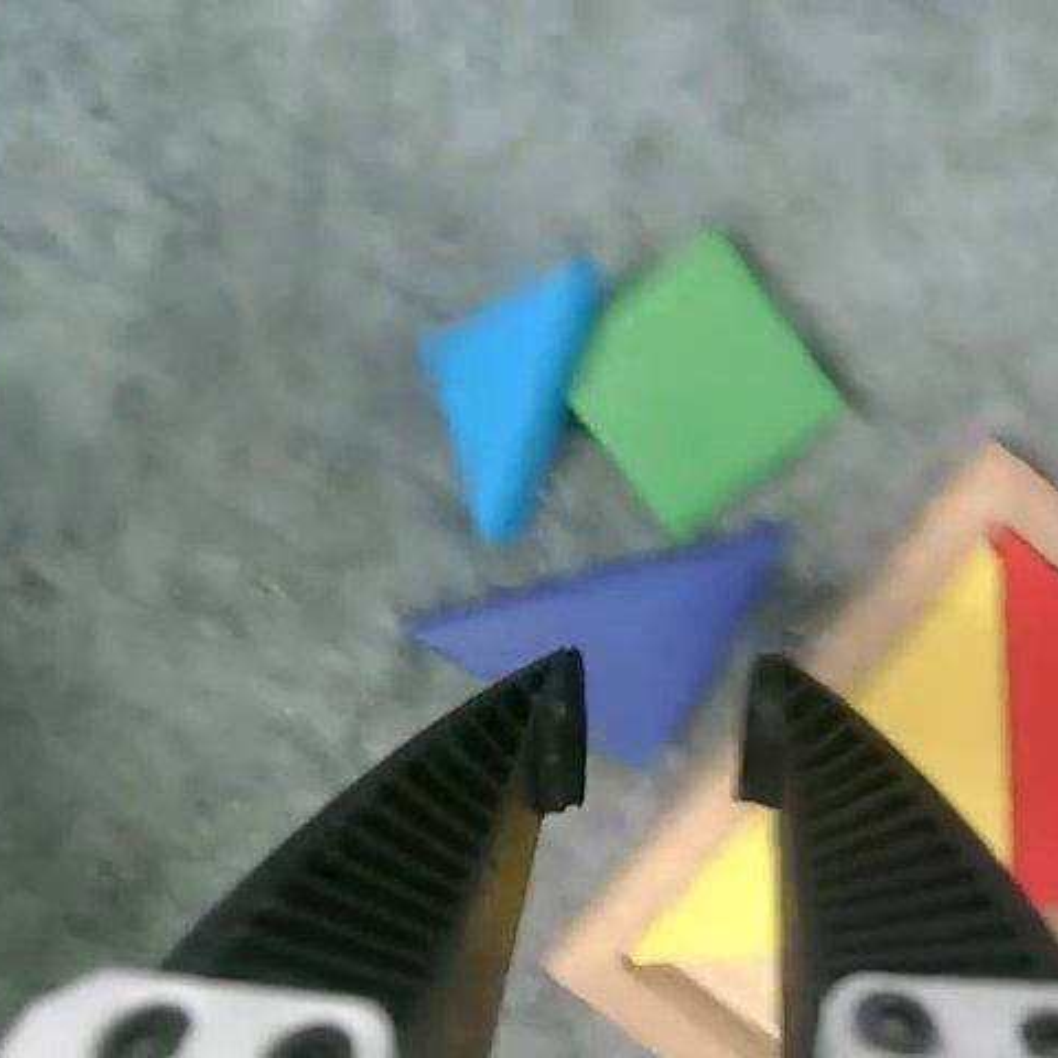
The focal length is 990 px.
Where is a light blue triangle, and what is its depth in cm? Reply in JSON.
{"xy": [508, 386], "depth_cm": 15.6}
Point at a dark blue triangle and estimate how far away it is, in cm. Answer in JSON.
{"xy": [620, 631], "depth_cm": 16.7}
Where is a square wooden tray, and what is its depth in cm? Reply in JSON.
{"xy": [907, 554], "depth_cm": 16.8}
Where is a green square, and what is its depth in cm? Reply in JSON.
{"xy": [702, 382], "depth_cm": 16.1}
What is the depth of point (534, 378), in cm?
15.4
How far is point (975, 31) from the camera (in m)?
0.164
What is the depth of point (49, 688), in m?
0.171
